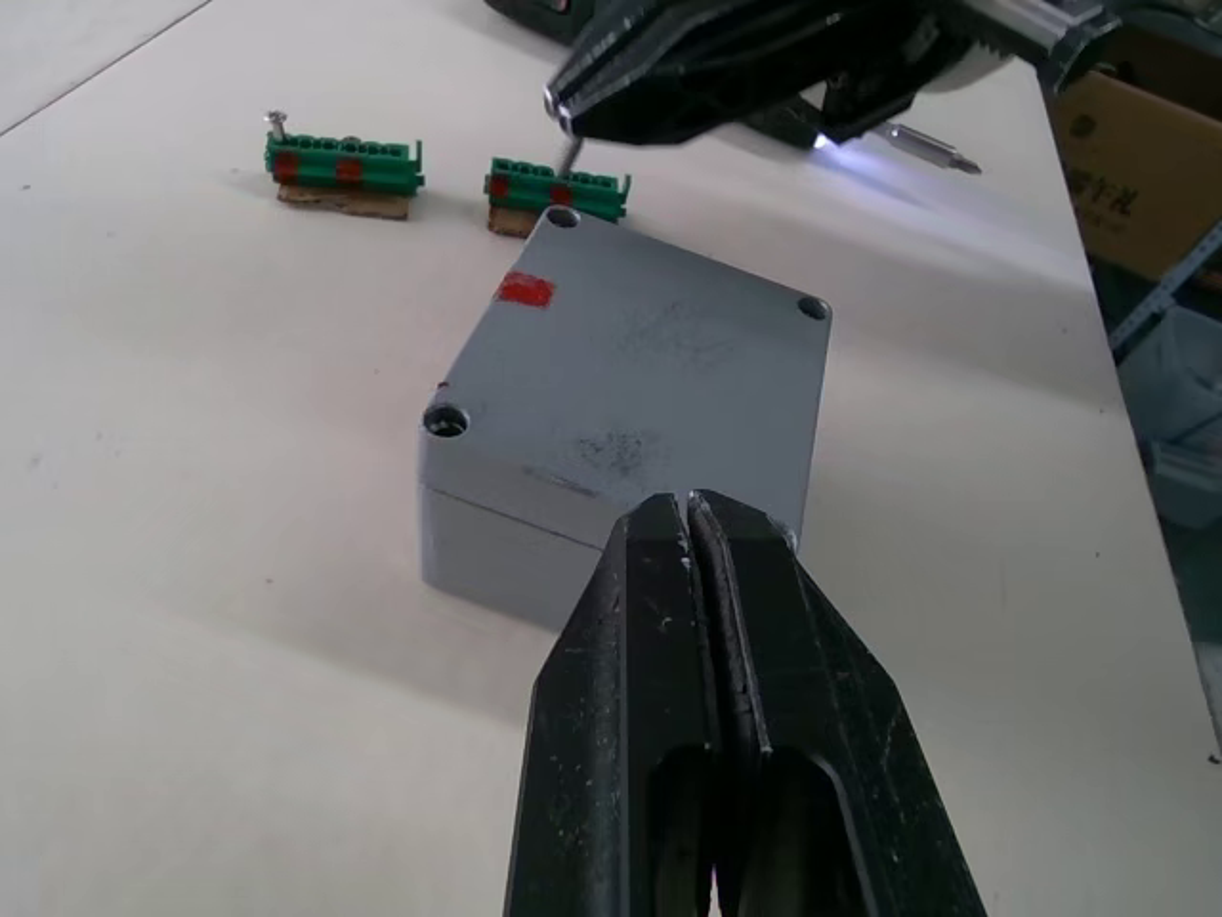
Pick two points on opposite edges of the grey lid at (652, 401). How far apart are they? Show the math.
Actual span ≈ 7.3 cm
Edge pixels: (470, 339), (809, 456)
Span in the image = √((809 - 470)² + (456 - 339)²) = 359 px
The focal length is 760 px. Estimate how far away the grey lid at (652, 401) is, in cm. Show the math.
Distance from the camera = focal length × actual span / span in the image = 760 × 7.3 / 359 = 15.5 cm
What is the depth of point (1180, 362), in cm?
113.8
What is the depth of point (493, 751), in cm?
16.2
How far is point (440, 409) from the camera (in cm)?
14.2
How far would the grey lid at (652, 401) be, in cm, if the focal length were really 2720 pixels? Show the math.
Distance from the camera = focal length × actual span / span in the image = 2720 × 7.3 / 359 = 55.3 cm
